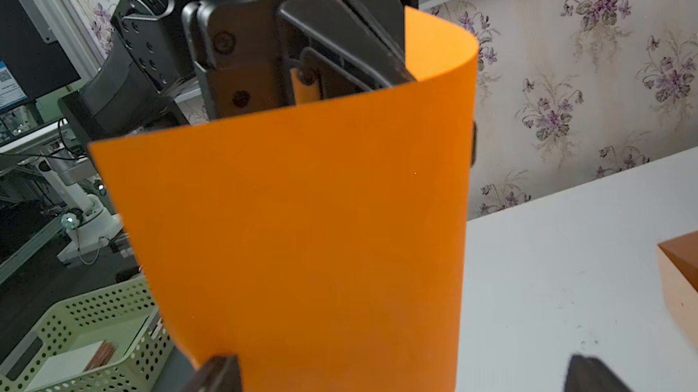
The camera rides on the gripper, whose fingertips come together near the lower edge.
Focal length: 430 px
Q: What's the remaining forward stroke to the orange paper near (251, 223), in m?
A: It's 0.009 meters.
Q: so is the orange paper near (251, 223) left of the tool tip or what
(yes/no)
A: Yes.
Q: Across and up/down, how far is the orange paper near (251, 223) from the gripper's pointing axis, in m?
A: The gripper should go 0.030 meters to the left and 0.033 meters up.
